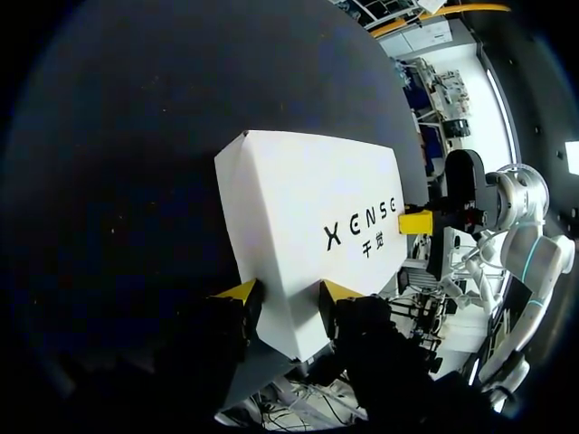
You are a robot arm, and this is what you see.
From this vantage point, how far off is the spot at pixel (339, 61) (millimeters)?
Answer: 222 mm.
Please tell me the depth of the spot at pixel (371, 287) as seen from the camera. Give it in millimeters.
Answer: 153 mm.
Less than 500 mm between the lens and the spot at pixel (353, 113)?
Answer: Yes.
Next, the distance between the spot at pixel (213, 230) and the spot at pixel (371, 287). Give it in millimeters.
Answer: 140 mm.
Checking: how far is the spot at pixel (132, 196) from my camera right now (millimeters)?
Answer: 80 mm.
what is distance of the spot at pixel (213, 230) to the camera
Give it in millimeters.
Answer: 112 mm.
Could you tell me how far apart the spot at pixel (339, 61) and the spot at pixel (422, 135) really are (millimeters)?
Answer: 4231 mm.
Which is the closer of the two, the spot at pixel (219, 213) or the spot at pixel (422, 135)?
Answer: The spot at pixel (219, 213).
